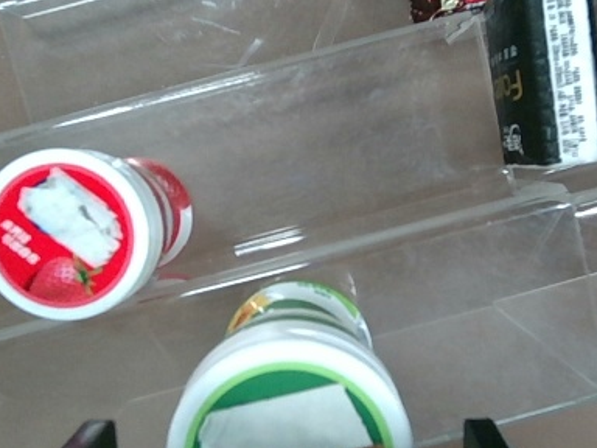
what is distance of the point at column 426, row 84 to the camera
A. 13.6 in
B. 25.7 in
A
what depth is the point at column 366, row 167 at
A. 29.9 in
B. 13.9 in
B
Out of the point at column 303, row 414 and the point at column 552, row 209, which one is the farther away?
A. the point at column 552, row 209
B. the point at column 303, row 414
A
